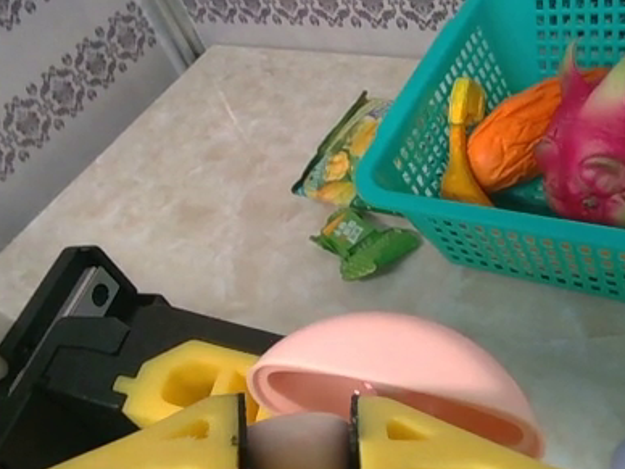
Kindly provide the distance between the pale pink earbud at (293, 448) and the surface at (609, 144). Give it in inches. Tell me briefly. About 14.1 inches.
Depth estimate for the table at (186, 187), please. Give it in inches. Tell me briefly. The camera is 26.4 inches from the table at (186, 187).
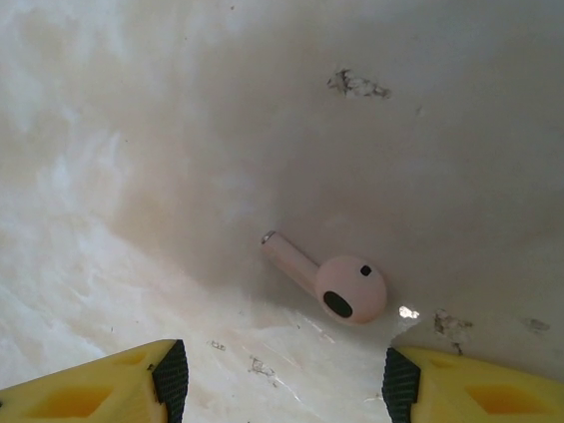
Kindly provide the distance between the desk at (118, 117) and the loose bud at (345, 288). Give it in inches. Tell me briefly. About 3.2 inches.
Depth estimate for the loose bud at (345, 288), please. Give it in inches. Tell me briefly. The camera is 3.5 inches from the loose bud at (345, 288).
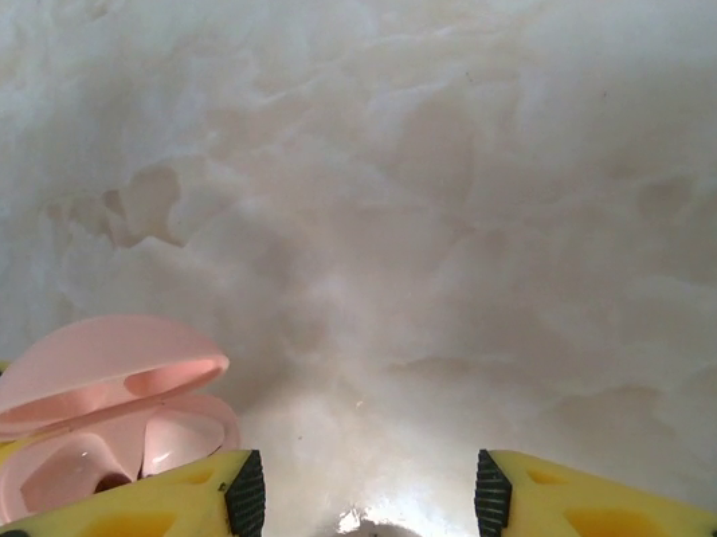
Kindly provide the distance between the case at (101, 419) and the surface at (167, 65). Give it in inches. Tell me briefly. About 4.6 inches.
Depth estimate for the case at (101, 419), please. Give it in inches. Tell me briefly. The camera is 4.4 inches from the case at (101, 419).
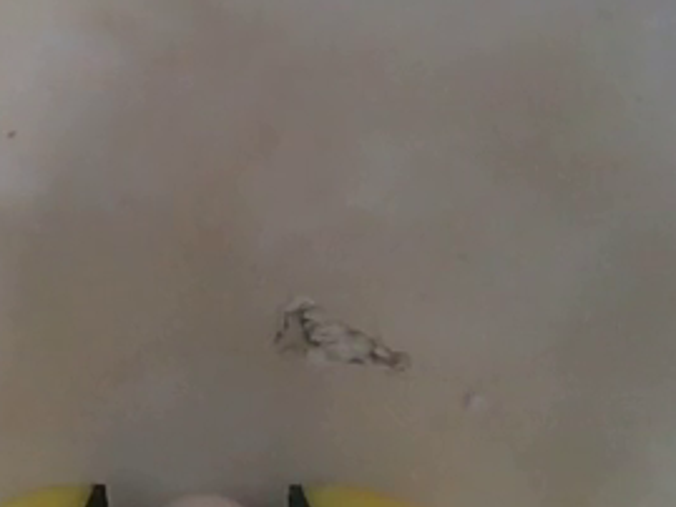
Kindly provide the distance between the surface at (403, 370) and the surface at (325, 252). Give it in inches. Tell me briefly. About 0.5 inches.
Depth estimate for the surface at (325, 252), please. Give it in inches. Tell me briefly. The camera is 3.6 inches from the surface at (325, 252).
